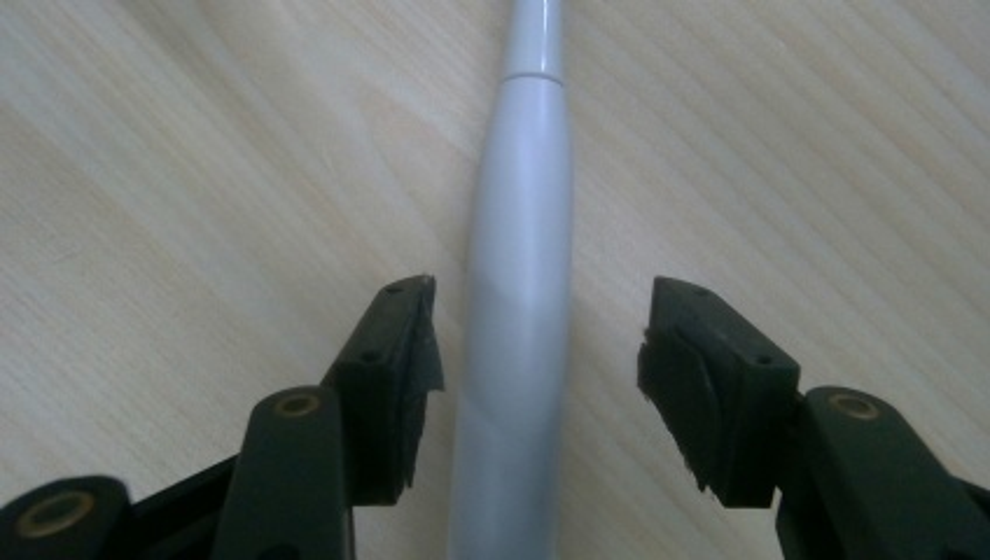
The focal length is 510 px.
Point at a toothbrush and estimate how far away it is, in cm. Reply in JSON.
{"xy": [507, 446], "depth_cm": 11.7}
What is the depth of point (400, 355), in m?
0.07
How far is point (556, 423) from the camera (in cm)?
12.2
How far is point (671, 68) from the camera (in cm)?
14.3
